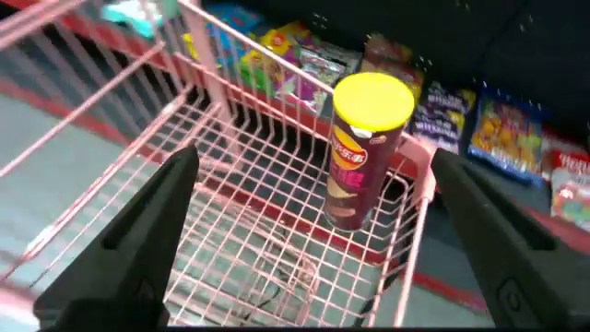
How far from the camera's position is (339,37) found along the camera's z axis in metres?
0.753

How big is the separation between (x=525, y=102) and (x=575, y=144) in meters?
0.140

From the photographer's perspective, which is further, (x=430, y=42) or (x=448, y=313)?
(x=448, y=313)

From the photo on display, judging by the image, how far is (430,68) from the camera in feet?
2.426

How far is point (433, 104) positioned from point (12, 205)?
4.056 ft

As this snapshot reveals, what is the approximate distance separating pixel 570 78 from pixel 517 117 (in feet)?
0.419

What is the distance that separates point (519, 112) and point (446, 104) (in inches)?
6.92

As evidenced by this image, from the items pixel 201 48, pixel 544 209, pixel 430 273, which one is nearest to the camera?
pixel 201 48

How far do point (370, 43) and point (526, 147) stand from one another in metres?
0.415

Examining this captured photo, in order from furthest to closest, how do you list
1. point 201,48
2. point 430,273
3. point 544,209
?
point 430,273 > point 544,209 > point 201,48

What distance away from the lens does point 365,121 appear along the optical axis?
0.247m

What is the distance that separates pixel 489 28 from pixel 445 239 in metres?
0.623

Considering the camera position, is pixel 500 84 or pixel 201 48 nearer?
pixel 201 48

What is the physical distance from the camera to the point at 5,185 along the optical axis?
3.055ft

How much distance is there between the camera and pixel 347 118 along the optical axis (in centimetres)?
25.1

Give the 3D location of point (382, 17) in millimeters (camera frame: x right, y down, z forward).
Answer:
(198, -348, 683)

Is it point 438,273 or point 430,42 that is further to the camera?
point 438,273

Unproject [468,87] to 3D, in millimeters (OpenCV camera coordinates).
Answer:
(431, -204, 742)

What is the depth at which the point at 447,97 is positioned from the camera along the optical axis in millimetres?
704

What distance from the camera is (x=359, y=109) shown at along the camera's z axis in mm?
254

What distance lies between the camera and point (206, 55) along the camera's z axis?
0.408 metres

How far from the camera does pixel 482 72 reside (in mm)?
706

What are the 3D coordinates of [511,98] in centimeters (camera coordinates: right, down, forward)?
(52.0, -17.1, 71.8)
